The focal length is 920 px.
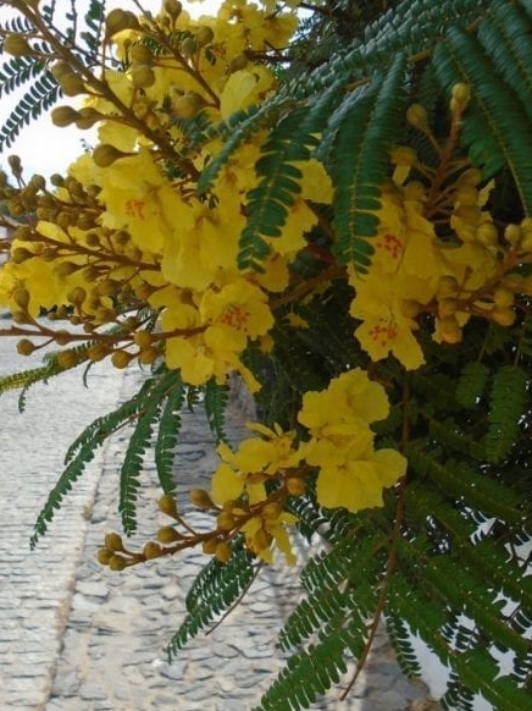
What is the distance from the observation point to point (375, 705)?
4.40 meters

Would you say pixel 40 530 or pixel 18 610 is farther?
pixel 18 610

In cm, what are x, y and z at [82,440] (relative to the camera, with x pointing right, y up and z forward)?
(-28, -13, 142)

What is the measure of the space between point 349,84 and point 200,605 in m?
0.82

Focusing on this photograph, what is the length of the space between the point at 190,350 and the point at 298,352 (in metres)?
0.24

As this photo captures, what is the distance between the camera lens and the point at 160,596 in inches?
224

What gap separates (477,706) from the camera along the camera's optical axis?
155 inches

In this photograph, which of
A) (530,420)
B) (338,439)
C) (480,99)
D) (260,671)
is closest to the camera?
(480,99)

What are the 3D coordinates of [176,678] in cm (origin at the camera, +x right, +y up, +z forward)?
(-45, -159, 463)

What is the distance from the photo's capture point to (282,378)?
1137 millimetres

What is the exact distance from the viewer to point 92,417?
11648 millimetres

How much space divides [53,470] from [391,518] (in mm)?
8156

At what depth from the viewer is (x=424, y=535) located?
101 cm

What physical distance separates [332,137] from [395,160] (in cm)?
7

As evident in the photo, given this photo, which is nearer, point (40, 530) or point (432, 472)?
point (432, 472)

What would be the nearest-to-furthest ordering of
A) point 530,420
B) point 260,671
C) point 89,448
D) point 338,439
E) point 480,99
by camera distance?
point 480,99 → point 338,439 → point 530,420 → point 89,448 → point 260,671

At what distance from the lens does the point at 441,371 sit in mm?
1074

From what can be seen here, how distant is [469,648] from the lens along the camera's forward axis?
997 millimetres

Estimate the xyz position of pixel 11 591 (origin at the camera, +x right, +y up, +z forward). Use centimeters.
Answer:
(-156, -145, 565)

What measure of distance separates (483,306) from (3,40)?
0.45 m

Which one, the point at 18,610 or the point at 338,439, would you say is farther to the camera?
the point at 18,610

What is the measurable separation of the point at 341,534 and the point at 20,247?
19.5 inches

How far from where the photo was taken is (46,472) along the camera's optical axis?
8.77 meters
